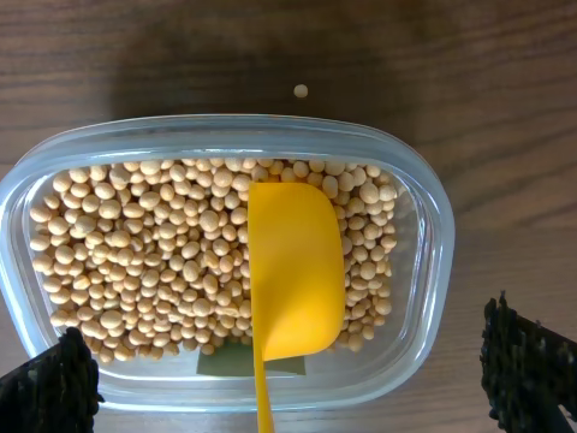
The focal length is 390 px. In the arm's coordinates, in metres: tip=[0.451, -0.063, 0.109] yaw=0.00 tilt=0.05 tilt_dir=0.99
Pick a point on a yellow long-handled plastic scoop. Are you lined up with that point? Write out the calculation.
Yellow long-handled plastic scoop: at (296, 265)
Going straight down, the gripper lands at: (271, 275)
Error right in the picture ≈ 0.009 m
Error up in the picture ≈ 0.003 m
Picture right, in the arm's axes = (cos(yaw), sin(yaw)) = (cos(0.00), sin(0.00)) = (1.000, 0.000)
Picture up, in the arm's axes = (-sin(yaw), cos(yaw)) = (0.000, 1.000)
Move = error right × picture right + error up × picture up = 0.009 × (1.000, 0.000) + 0.003 × (0.000, 1.000) = (0.009, 0.003) m
New position = tip + move = (0.451, -0.063) + (0.009, 0.003) = (0.460, -0.060) m
Length of the move = √(0.009² + 0.003²) = 0.009 m
Lined up (within 0.02 m)? 0.009 < 0.02, so yes
